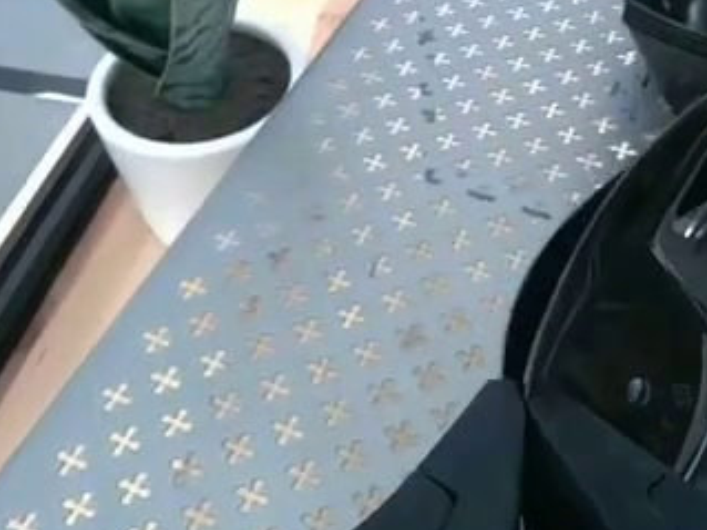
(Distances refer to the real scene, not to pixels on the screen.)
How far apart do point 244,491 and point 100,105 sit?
0.720ft

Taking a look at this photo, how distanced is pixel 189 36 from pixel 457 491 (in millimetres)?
243

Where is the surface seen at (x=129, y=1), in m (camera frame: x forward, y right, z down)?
(0.262, -0.075, -0.090)

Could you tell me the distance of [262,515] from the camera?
0.493ft

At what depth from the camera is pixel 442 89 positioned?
22.0 cm

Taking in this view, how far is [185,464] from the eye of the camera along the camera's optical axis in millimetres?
159

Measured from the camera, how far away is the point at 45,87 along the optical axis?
1.676 meters

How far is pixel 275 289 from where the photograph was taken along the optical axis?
183mm

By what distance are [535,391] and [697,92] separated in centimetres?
13.2

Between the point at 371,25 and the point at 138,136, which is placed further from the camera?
the point at 138,136

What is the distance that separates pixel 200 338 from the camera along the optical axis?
0.579 ft

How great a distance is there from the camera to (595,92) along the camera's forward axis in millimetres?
214

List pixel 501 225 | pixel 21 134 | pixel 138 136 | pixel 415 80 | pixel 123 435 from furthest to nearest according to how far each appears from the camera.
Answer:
pixel 21 134 → pixel 138 136 → pixel 415 80 → pixel 501 225 → pixel 123 435

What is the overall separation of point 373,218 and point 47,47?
5.813ft

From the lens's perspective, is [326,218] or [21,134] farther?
[21,134]

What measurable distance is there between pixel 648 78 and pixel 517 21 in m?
0.048

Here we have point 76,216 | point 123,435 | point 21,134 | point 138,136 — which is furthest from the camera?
point 21,134

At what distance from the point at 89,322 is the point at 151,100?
104 mm

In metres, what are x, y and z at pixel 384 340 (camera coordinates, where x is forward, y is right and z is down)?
(0.172, 0.008, 0.018)

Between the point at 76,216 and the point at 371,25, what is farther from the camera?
the point at 76,216

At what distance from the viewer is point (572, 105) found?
21.2 centimetres

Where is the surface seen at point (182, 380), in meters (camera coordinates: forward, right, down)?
(0.170, -0.038, 0.027)

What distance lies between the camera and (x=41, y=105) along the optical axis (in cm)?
164.3
